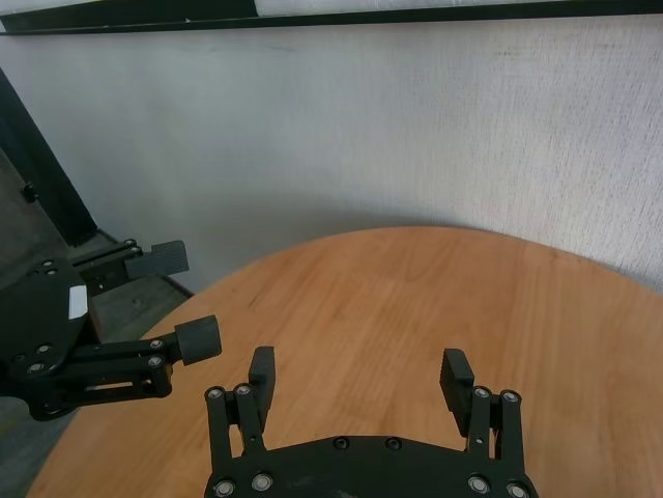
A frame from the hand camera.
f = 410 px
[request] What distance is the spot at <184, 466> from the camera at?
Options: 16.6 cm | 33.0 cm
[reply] 33.0 cm
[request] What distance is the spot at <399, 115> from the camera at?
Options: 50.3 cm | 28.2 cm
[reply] 50.3 cm
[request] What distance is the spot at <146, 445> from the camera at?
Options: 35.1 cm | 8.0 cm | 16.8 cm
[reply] 35.1 cm
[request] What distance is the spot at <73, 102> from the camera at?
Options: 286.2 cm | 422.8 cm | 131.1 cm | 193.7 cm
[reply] 131.1 cm
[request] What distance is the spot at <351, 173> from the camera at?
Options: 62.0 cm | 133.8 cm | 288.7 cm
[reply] 62.0 cm
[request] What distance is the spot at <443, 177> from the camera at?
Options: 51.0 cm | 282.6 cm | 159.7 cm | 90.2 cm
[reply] 51.0 cm
